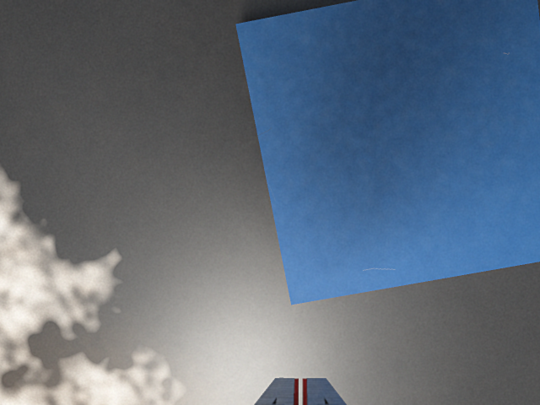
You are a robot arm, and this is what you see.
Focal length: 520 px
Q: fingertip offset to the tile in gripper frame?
3.1cm right, 5.5cm up, 4.4cm forward

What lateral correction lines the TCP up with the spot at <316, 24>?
0.5cm right

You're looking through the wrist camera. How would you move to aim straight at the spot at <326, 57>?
0.7cm right, 7.9cm up

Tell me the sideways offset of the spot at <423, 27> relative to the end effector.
3.5cm right

